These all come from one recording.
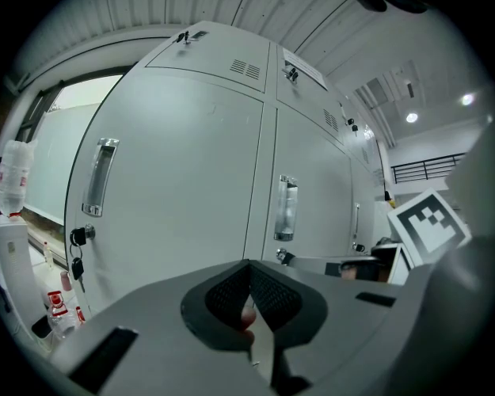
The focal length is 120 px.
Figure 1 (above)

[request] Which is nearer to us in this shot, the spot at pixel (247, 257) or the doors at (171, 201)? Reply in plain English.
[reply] Of the spot at pixel (247, 257) and the doors at (171, 201), the shallower in depth is the doors at (171, 201).
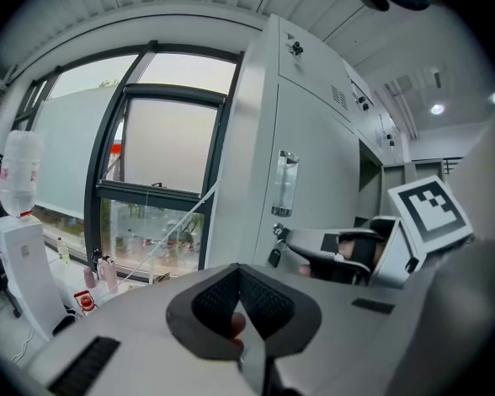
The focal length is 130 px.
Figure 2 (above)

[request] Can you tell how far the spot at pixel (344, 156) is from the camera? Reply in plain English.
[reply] The spot at pixel (344, 156) lies at roughly 267 millimeters from the camera.
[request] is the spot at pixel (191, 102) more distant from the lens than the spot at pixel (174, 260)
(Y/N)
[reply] N
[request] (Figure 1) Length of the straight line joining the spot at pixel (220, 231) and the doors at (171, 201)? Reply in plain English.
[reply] Between the spot at pixel (220, 231) and the doors at (171, 201), the distance is 74 millimeters.
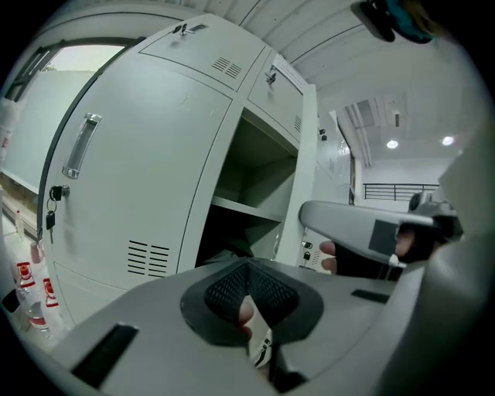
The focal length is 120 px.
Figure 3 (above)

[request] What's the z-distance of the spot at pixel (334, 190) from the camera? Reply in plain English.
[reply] The spot at pixel (334, 190) appears at a camera distance of 528 millimeters.
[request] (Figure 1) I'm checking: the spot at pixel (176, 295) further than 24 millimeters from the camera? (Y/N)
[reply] Y
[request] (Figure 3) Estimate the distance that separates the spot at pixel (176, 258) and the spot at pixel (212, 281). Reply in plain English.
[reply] A string stretched from the spot at pixel (176, 258) to the spot at pixel (212, 281) would measure 154 millimeters.
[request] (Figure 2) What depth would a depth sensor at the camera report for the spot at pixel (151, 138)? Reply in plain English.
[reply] The spot at pixel (151, 138) appears at a camera distance of 839 millimeters.
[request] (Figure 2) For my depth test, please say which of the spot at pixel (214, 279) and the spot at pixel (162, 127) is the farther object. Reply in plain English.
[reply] Ranking the spot at pixel (214, 279) and the spot at pixel (162, 127) by depth, the farther comes out as the spot at pixel (162, 127).
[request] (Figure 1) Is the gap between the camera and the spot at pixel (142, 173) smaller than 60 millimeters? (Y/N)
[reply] N
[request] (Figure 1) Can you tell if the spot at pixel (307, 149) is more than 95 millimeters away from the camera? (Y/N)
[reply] Y
